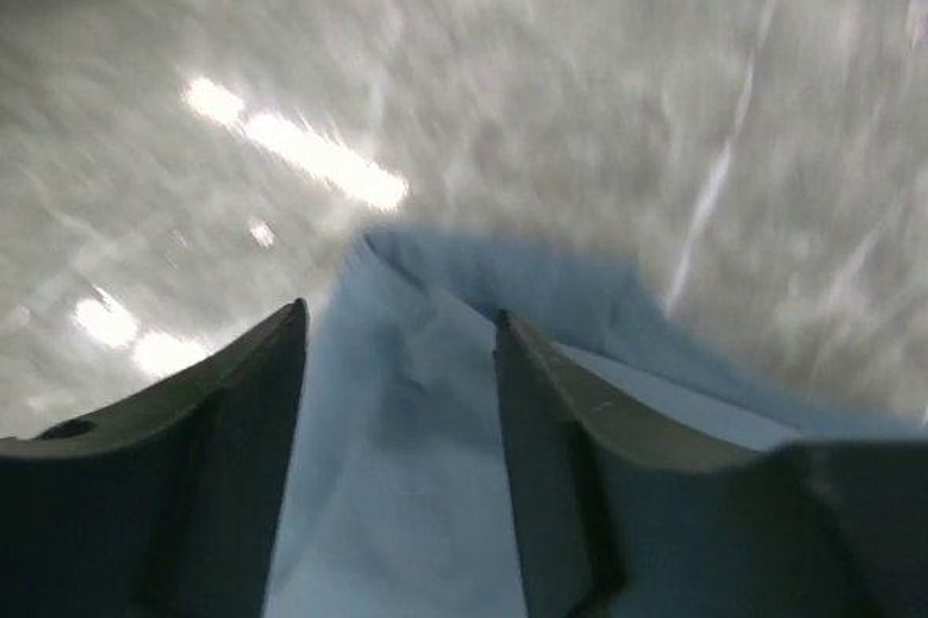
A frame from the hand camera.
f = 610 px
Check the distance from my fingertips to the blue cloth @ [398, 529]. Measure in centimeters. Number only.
9.7
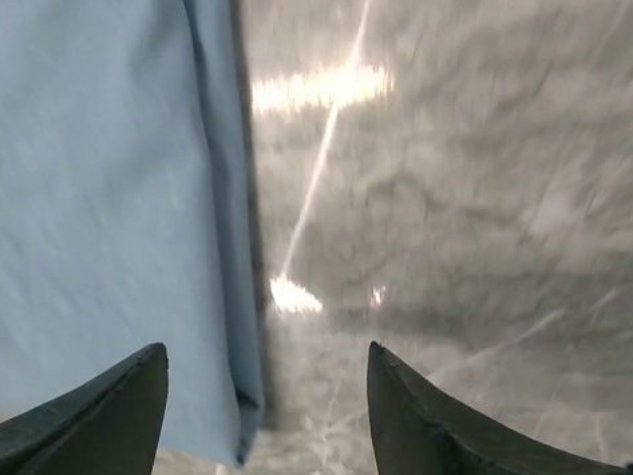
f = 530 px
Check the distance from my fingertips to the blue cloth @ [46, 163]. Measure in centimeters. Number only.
11.8
